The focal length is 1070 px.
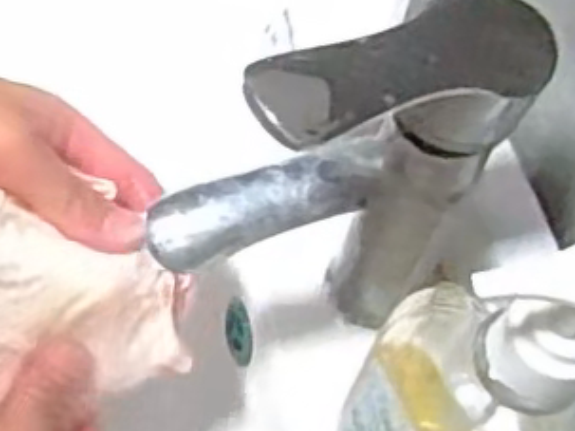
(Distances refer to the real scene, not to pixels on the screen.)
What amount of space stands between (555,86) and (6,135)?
218 millimetres

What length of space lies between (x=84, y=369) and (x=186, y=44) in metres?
0.27

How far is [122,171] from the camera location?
0.46 meters

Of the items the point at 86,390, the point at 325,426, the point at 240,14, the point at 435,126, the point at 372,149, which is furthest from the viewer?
the point at 240,14

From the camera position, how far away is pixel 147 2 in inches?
25.51

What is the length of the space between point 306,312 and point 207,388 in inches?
3.99

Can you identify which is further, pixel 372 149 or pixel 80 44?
pixel 80 44

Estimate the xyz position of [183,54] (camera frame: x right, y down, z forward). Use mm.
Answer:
(-63, -98, 645)

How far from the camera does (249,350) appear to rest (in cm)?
51.0

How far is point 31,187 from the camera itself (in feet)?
1.34

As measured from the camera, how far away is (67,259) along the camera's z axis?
1.357 feet

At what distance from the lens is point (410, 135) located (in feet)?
1.17

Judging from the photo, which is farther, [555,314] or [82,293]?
[82,293]

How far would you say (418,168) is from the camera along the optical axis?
37.2 centimetres

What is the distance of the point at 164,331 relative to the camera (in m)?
0.43

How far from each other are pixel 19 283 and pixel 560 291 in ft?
0.73

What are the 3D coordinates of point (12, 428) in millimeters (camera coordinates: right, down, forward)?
(-107, 83, 410)

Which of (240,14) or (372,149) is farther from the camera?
(240,14)

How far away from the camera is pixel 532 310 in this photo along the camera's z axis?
28.8 centimetres

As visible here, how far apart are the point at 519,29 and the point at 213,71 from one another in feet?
1.06

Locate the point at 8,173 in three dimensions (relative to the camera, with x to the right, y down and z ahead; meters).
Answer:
(-0.108, -0.016, 0.404)

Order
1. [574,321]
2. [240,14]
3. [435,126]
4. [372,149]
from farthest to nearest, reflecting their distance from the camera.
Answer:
[240,14], [372,149], [435,126], [574,321]
